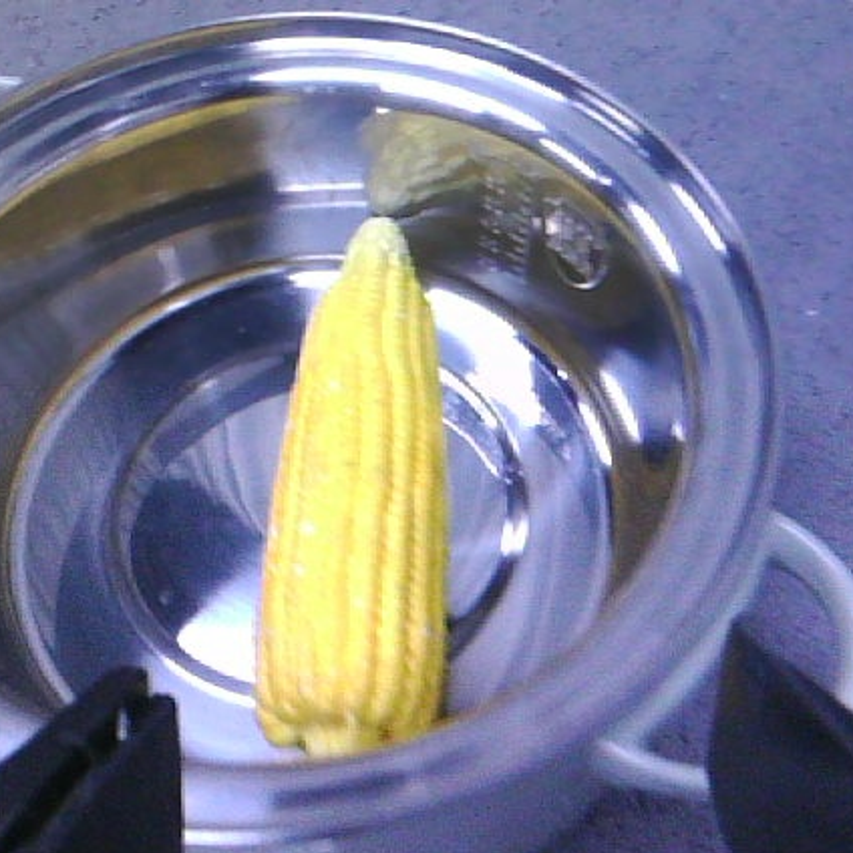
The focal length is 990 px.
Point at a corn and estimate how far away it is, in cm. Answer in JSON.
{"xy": [357, 544], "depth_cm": 25.3}
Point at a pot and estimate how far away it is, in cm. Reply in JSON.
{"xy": [39, 371], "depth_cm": 30.5}
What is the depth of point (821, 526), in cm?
36.1
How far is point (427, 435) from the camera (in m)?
0.278
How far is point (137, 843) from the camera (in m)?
0.103
